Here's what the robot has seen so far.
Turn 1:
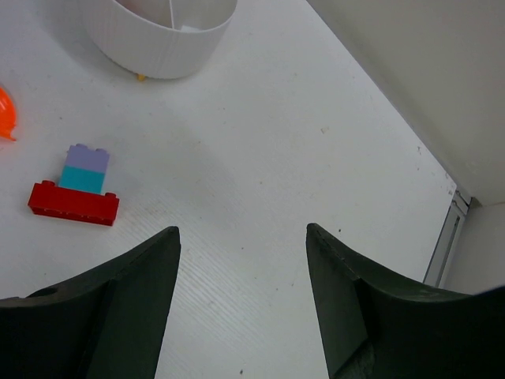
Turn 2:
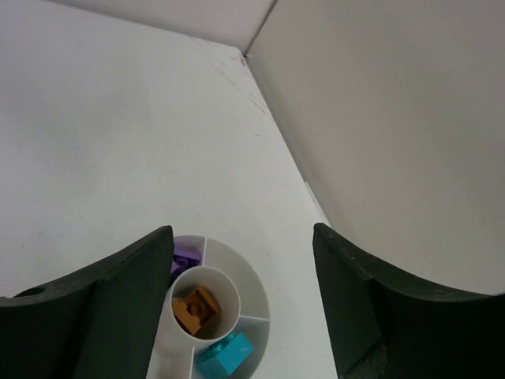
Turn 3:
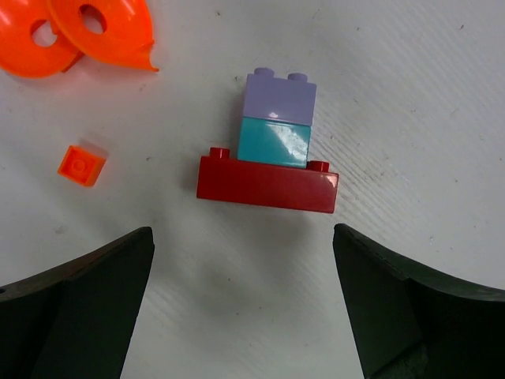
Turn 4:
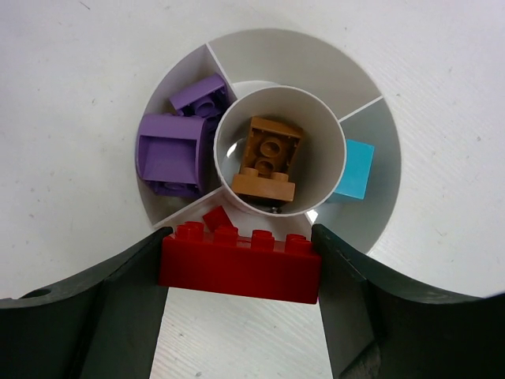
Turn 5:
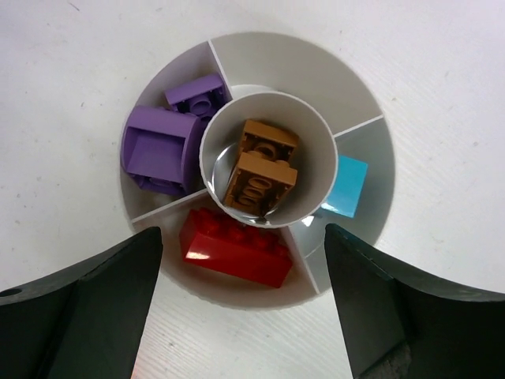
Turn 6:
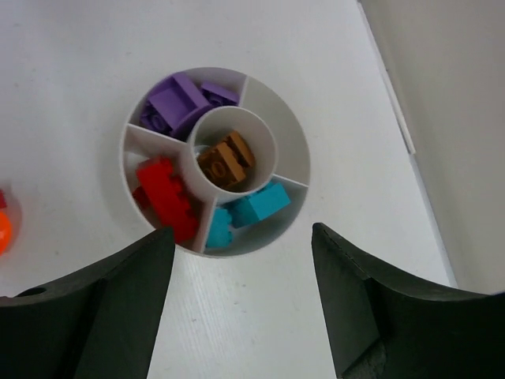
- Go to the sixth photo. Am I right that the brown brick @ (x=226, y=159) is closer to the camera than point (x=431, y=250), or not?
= Yes.
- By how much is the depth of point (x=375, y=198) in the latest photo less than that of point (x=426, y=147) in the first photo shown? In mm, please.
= 167
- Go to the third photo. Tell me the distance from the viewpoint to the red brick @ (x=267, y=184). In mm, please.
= 142
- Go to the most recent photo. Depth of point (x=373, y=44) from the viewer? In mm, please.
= 450
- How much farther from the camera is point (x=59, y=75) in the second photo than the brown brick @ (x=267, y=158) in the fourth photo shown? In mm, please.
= 271
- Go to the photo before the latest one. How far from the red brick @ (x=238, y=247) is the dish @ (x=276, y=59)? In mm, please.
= 110
